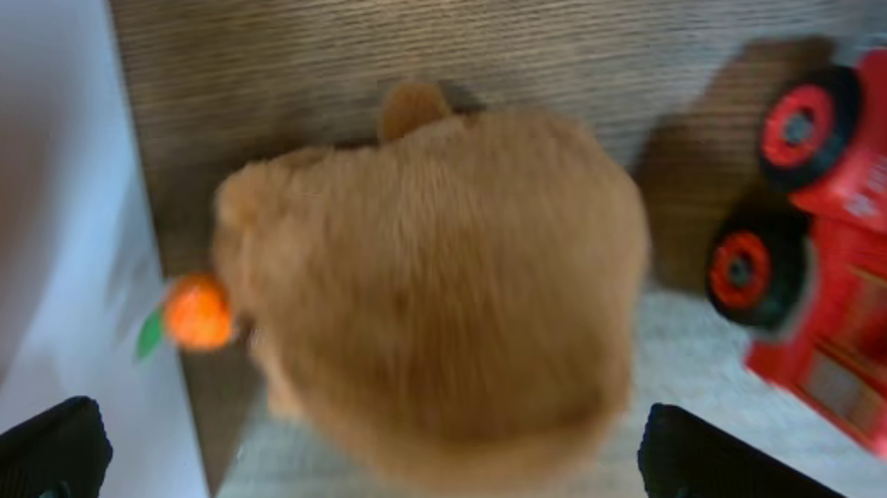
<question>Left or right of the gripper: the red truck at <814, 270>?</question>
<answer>Right, that's it.</answer>
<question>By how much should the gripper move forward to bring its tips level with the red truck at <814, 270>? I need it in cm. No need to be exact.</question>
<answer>Estimated 5 centimetres.</answer>
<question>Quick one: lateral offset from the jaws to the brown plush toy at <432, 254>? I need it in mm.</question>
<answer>Approximately 12 millimetres right.</answer>
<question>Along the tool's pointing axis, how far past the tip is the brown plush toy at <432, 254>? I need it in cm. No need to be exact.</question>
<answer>2 centimetres more.</answer>
